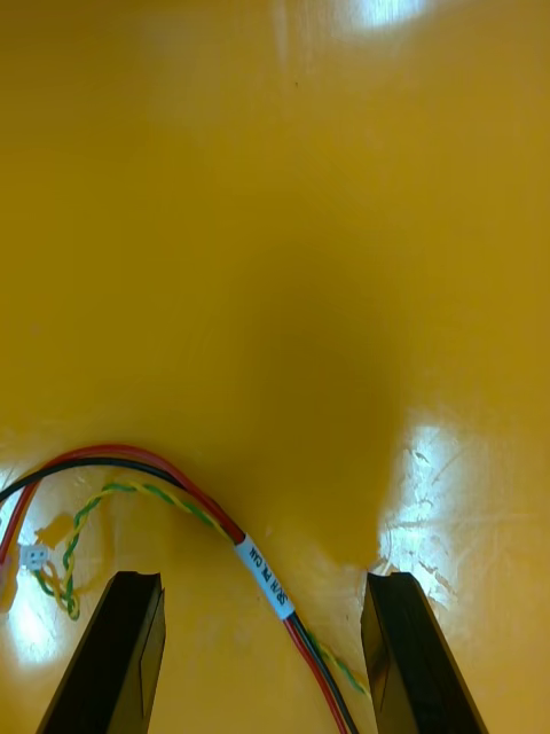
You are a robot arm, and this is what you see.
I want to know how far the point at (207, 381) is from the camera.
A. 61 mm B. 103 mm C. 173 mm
B
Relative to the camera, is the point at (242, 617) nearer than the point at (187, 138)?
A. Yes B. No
B
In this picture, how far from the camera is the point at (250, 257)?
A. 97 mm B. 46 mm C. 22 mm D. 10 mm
A
